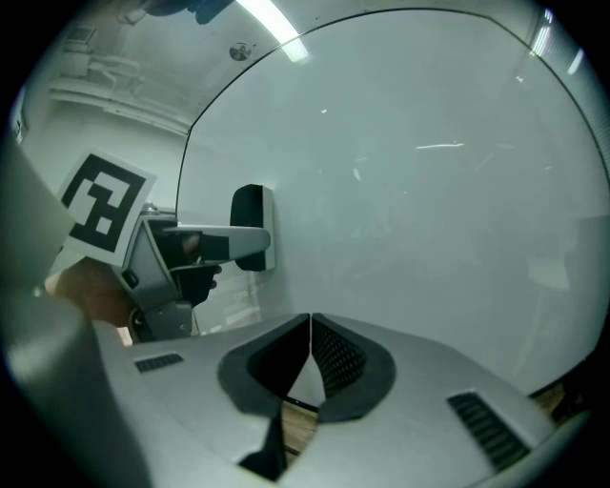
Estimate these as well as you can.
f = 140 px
The spot at (321, 204) or the spot at (237, 231): which one is farther away from the camera?
Answer: The spot at (321, 204)
depth of the spot at (422, 152)
Answer: 10.3 centimeters
If I drew a straight line from the spot at (386, 314) to the spot at (321, 204), how long would it be?
Answer: 13.1 centimeters
